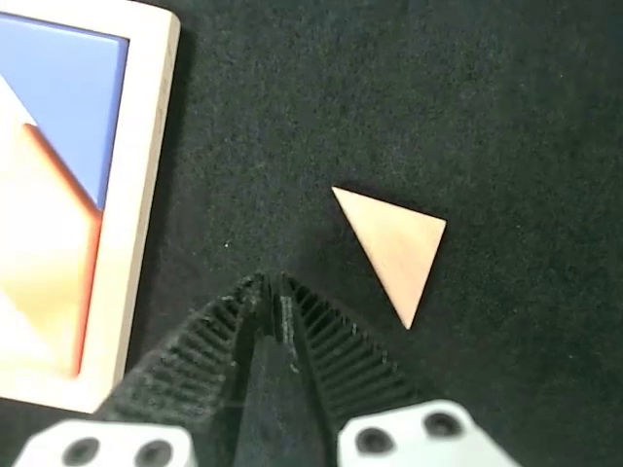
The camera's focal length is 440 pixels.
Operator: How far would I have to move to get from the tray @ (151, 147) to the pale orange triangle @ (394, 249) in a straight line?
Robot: 0.078 metres
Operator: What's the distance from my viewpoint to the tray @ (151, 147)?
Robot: 0.129 metres
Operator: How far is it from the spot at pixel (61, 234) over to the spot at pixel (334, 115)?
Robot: 0.088 metres
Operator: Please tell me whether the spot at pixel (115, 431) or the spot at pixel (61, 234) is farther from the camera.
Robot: the spot at pixel (61, 234)
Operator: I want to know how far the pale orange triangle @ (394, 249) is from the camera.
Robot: 0.133 metres
